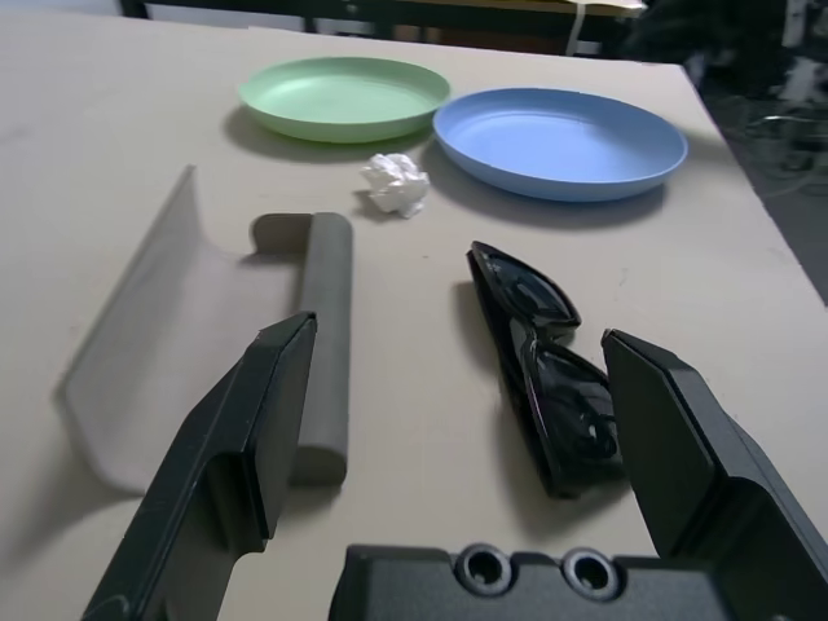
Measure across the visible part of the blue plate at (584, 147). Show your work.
Real size ≈ 18.9 cm
Endpoints: (436, 133), (683, 157)
Size in pixels = sqrt((683 - 436)^2 + (157 - 133)^2) = 248 px
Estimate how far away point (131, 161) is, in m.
0.40
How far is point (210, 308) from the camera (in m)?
0.27
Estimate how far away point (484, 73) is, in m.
0.60
